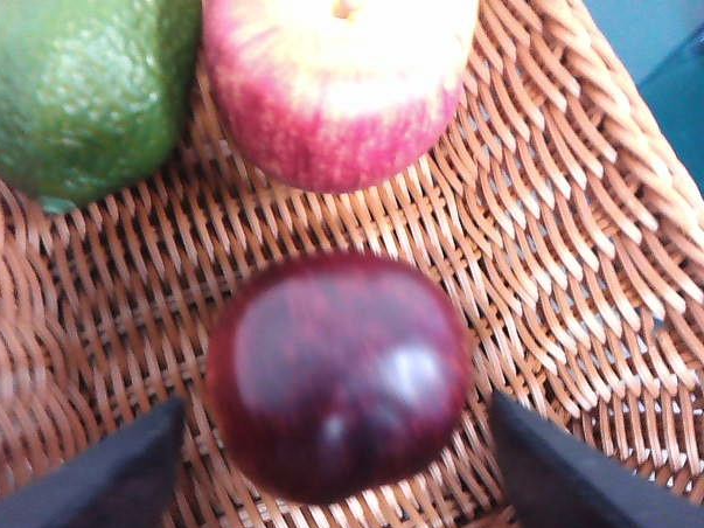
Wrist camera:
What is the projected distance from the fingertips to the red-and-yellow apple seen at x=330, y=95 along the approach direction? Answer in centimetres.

About 2.1 centimetres.

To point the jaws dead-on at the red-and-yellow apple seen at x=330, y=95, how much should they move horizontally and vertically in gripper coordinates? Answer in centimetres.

You'd move 0.3 centimetres to the left and 6.8 centimetres up.

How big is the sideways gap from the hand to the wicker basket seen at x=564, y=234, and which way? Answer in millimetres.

Maybe 65 millimetres to the right.

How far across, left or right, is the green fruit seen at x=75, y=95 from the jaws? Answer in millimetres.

I'd say 64 millimetres to the left.

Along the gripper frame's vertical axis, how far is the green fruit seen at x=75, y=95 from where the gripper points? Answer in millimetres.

The gripper's vertical error to the green fruit seen at x=75, y=95, expressed in its own frame, is 68 millimetres up.

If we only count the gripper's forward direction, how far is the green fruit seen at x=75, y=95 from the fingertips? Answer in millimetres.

Around 29 millimetres to go.

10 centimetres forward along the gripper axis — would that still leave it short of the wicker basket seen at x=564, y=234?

no

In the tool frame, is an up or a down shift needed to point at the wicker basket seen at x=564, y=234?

To aim directly at the wicker basket seen at x=564, y=234, the end effector must shift, in its own frame, up.

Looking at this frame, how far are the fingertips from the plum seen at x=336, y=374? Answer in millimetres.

About 24 millimetres.

